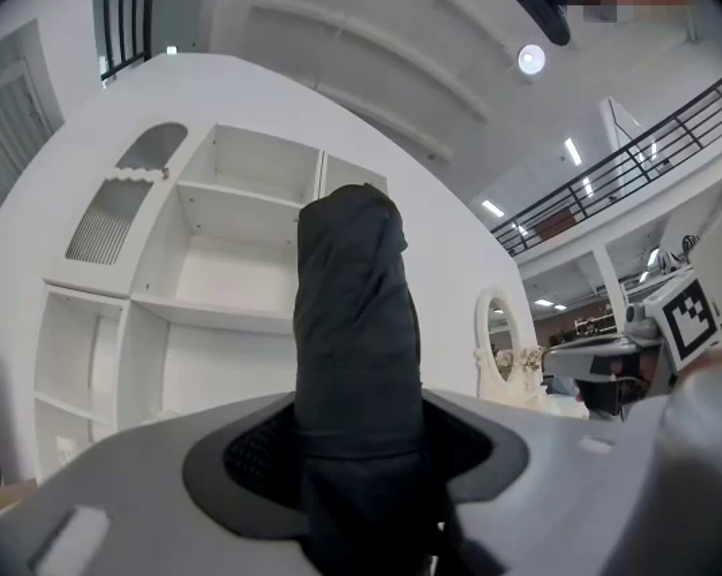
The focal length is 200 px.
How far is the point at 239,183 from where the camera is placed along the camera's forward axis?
2.397 ft

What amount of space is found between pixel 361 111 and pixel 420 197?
4.155 meters

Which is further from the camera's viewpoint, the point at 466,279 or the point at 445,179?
the point at 445,179

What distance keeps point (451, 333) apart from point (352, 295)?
1.073m

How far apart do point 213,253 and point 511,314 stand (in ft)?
5.916

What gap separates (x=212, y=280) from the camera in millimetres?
579

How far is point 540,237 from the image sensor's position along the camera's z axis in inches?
134.82

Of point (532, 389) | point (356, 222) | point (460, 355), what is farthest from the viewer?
point (532, 389)

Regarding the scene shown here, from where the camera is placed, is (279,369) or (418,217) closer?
(279,369)

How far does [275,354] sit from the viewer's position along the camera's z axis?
0.609 m

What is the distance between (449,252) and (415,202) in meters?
0.407

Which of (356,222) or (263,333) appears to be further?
(263,333)

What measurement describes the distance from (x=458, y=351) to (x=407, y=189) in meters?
1.100

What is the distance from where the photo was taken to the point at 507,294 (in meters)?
1.498

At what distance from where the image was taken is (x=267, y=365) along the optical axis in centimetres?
58.4

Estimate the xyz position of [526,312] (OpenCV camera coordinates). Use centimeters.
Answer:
(160.9, 23.3, 166.4)

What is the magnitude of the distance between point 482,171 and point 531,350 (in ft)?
19.110

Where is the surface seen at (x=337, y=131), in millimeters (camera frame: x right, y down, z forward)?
(-159, -1089, 1209)

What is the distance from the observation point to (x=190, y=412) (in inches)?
16.80

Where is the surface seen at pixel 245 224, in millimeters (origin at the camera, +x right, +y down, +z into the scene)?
(-365, -206, 583)

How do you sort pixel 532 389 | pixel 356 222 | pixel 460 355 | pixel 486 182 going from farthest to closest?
1. pixel 486 182
2. pixel 532 389
3. pixel 460 355
4. pixel 356 222

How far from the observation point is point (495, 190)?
4890 mm

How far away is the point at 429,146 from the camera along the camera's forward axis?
14.916 feet
